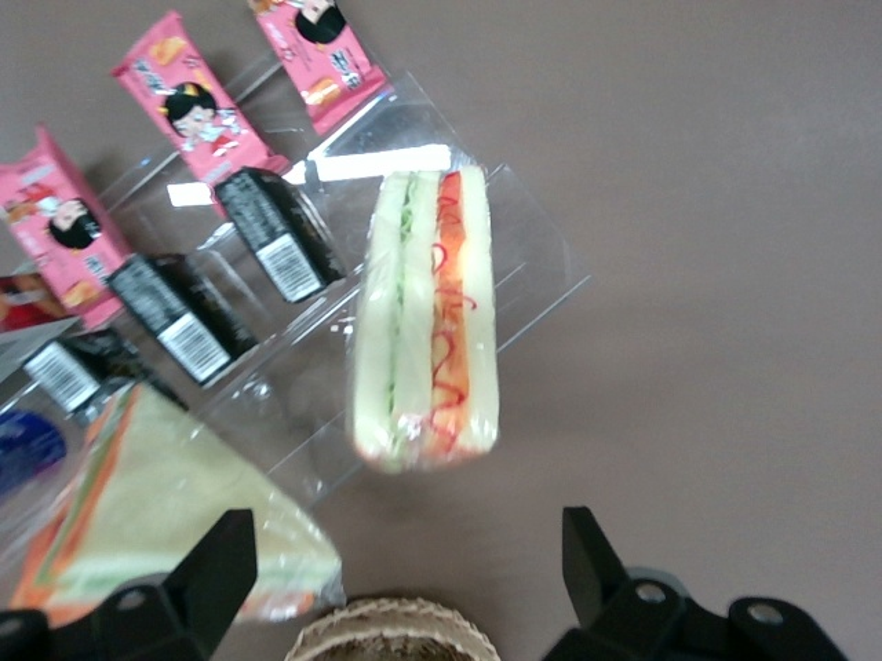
<question>For a straight-on approach to the wicker basket located at (372, 630), what lateral and vertical repositioning does the gripper need first in centimeters? Return JSON. Positive means right and up.</question>
<answer>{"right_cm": -5, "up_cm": -20}</answer>
<question>Give me the depth of the wicker basket located at (372, 630). (Unit: centimeters) Return JSON.</question>
<answer>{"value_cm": 40}</answer>
